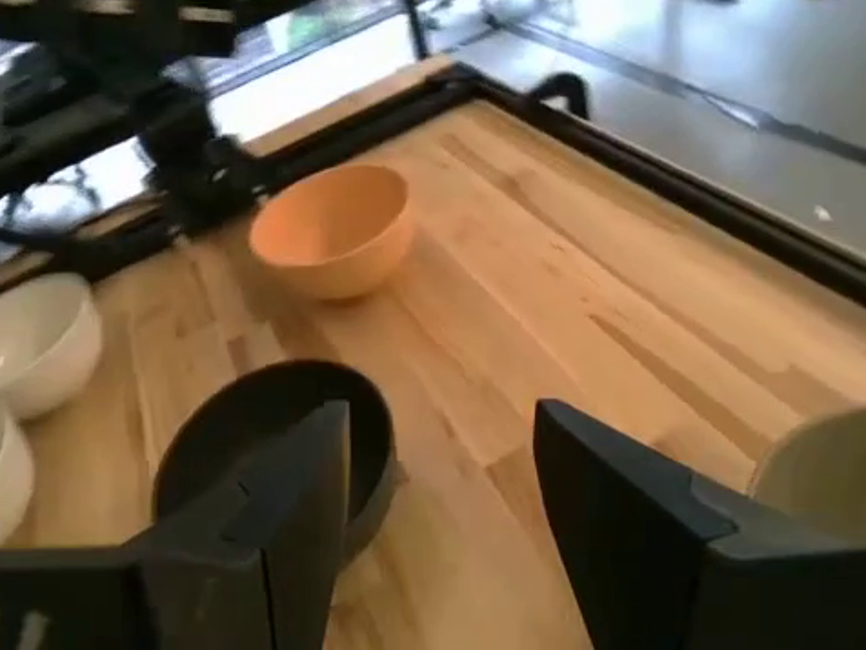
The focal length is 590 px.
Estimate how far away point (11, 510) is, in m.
0.42
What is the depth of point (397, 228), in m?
0.49
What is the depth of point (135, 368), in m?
0.57
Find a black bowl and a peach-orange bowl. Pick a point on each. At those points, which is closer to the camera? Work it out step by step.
Black bowl: pixel (251, 406), depth: about 41.5 cm
Peach-orange bowl: pixel (332, 228), depth: about 59.2 cm
Compare the depths: 41.5 < 59.2
Answer: black bowl
